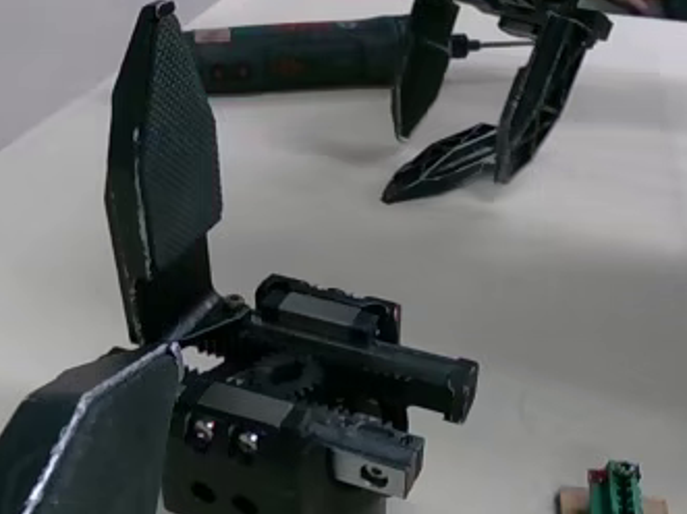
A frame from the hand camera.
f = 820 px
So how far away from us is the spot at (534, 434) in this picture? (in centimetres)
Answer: About 24.7 centimetres.
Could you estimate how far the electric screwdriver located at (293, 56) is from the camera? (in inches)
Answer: About 18.1 inches.
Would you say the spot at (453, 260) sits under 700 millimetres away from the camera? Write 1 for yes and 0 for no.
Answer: 1
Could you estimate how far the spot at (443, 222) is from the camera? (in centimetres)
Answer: About 35.9 centimetres.
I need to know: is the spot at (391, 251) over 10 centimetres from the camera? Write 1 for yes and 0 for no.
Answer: 1
